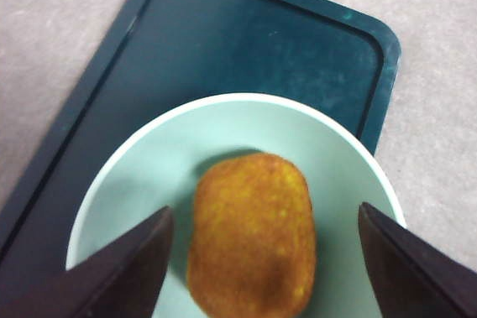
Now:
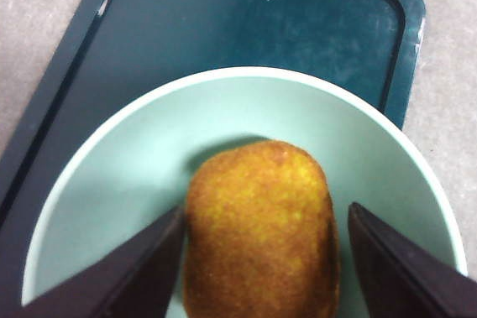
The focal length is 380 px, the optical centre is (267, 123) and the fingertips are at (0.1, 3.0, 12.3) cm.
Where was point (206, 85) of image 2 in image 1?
[214, 107]
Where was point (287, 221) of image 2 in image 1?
[275, 217]
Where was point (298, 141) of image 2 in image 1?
[287, 154]
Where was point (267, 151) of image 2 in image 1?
[262, 161]
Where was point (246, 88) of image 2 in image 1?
[250, 110]
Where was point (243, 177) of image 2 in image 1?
[242, 181]
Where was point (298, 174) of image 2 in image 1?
[285, 181]
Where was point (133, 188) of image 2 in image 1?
[151, 186]
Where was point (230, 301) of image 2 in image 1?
[227, 279]
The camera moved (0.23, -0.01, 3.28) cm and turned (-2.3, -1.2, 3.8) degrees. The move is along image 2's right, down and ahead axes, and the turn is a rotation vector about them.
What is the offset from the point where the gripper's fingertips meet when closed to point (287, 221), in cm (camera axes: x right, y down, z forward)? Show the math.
In image 1: (275, 217)
Lens distortion: small
Without the rotation = (275, 217) rotated by (2.3, 1.2, -3.8) degrees = (289, 200)
Shift in y = 200 - 221 = -21 px
Pixels from centre = 200 - 123 = 77 px
Depth = (focal length * move down - pixels from centre * move ahead) / shift = (380 * (-0.01) - 77 * 3.28) / (-21) = (-3.8 - 252.56) / (-21) = -256.36 / (-21) = 12.2 cm
Right of the camera = (x - centre x) * depth / focal length = (287 - 267) * 12.2 / 380 = 0.6 cm
Down from the camera = (y - centre y) * depth / focal length = (221 - 123) * 12.2 / 380 = 3.1 cm
Offset = (right, down, depth) - fingertips = (0.6, 3.1, 12.2) - (0.1, 3.0, 12.3) = (0.5, 0.1, -0.1) cm
Would closing now pinch that exact spot? yes
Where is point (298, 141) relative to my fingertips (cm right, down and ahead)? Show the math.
In image 1: (287, 154)
Lens distortion: small
Without the rotation = (287, 154) rotated by (2.3, 1.2, -3.8) degrees = (296, 137)
Shift in y = 137 - 141 = -4 px, too small to triangulate
Depth: about 14.4 cm
Right of the camera = (x - centre x) * depth / focal length = (298 - 267) * 14.4 / 380 = 1.2 cm
Down from the camera = (y - centre y) * depth / focal length = (141 - 123) * 14.4 / 380 = 0.7 cm
Offset = (right, down, depth) - fingertips = (1.2, 0.7, 14.4) - (0.1, 3.0, 12.3) = (1.1, -2.3, 2.1) cm
Would closing now pinch that exact spot? no
